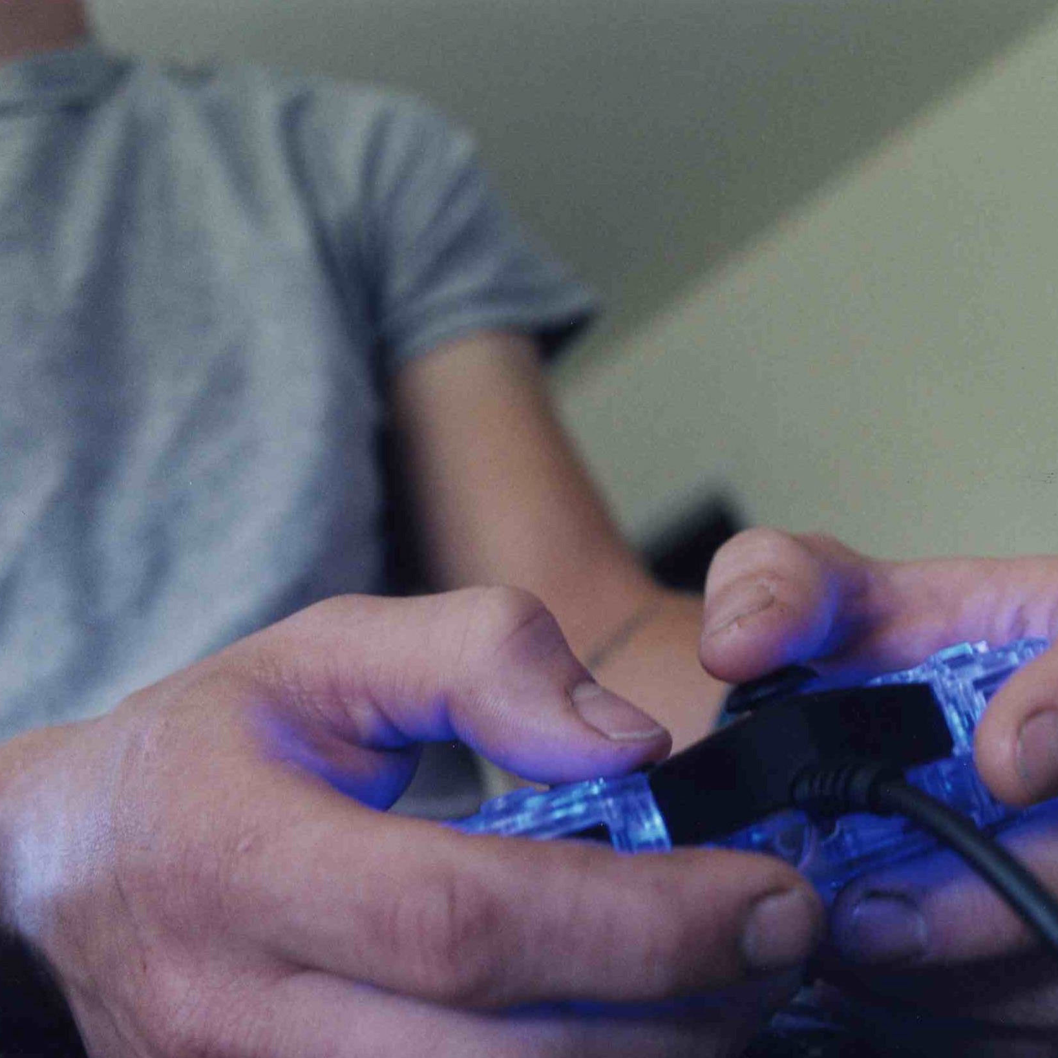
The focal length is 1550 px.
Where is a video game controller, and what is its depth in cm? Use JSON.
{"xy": [788, 751], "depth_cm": 32.3}
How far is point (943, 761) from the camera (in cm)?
33.9
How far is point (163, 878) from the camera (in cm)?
32.1
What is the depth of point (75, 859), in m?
0.35
